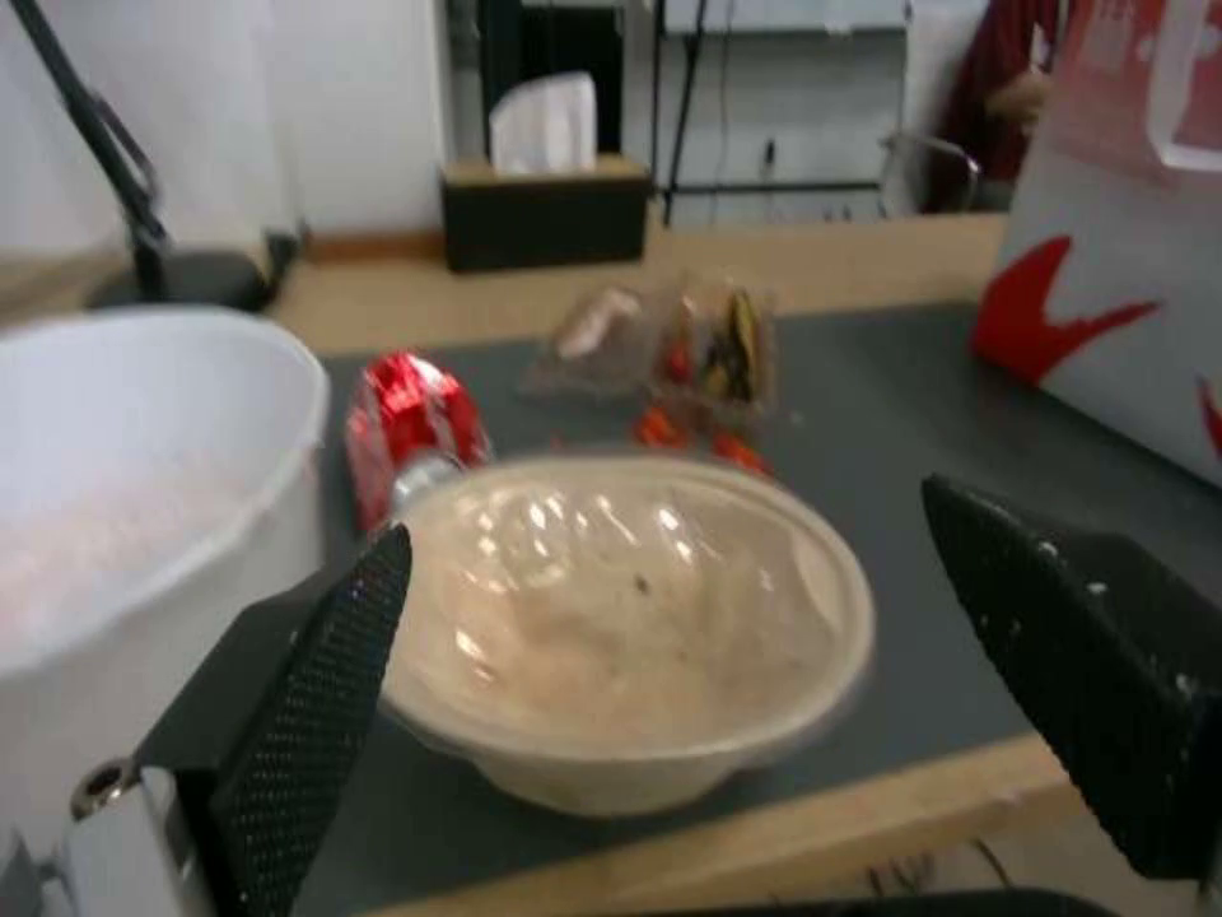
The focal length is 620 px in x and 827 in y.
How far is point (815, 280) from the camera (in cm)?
69.4
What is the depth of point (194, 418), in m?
0.362
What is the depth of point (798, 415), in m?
0.486
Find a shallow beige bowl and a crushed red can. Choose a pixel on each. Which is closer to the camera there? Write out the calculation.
Shallow beige bowl: pixel (625, 636), depth ≈ 28.9 cm
Crushed red can: pixel (407, 426), depth ≈ 39.5 cm
Depths: 28.9 < 39.5
Answer: shallow beige bowl
